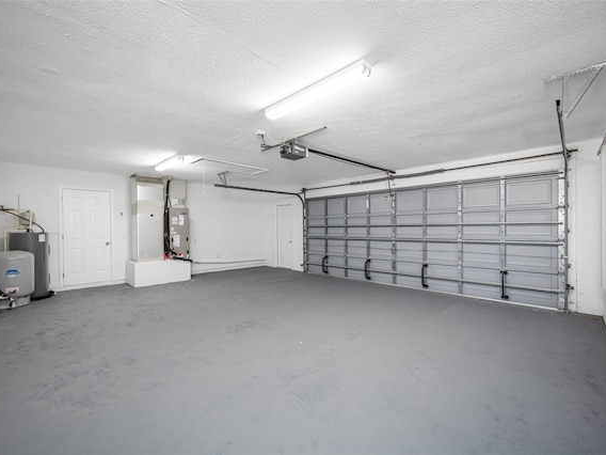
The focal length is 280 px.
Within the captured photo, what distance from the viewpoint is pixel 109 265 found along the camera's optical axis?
21.4 ft

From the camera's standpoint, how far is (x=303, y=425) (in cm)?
184

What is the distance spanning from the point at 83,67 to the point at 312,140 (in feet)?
8.72

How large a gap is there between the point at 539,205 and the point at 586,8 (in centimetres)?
378

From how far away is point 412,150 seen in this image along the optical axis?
4.69m

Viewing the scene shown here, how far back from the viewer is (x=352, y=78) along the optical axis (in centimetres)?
220

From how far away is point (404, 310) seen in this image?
4.37 metres

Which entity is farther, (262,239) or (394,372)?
(262,239)

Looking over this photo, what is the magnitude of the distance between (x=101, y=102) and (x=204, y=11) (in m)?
1.85

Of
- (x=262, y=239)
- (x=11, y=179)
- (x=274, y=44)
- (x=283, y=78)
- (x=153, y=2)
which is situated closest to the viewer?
(x=153, y=2)

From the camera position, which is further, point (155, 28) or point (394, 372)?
point (394, 372)

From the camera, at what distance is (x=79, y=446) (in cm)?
170

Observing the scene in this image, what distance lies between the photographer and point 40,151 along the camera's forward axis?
15.1 ft

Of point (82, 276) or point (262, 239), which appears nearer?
point (82, 276)

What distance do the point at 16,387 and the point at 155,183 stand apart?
517cm

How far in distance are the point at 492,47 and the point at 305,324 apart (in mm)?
3424

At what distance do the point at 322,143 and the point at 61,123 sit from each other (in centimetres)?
331

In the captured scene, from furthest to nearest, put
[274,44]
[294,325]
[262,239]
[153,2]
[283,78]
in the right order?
[262,239]
[294,325]
[283,78]
[274,44]
[153,2]

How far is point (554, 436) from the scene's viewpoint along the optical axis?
5.58 ft

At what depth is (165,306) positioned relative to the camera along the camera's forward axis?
15.5 feet

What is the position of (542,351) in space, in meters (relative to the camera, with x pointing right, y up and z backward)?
(2.52, -1.31, -2.84)

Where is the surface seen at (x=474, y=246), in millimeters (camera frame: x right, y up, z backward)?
(3281, -358, -5206)

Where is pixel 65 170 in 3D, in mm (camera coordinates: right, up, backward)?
(-4958, 1195, -5969)
